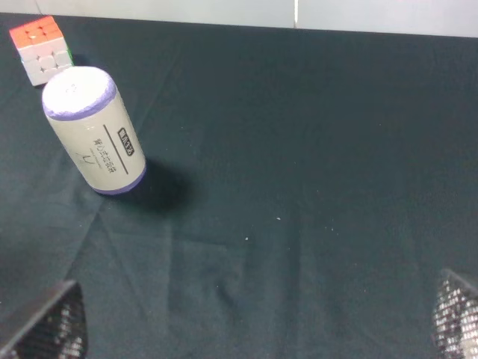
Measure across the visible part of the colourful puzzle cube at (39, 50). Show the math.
True size ≈ 6.0 cm
Opposite edges: (22, 58), (64, 40)
Size in the image = √((64 - 22)² + (58 - 40)²) = 46 px
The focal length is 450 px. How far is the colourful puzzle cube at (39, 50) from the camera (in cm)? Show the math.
Depth = focal length × true size / size in the image = 450 × 6.0 / 46 = 58.7 cm
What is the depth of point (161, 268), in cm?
41.9
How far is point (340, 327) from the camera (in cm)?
37.4
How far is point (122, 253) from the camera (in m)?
0.432
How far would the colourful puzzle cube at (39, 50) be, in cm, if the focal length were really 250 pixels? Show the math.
Depth = focal length × true size / size in the image = 250 × 6.0 / 46 = 32.6 cm
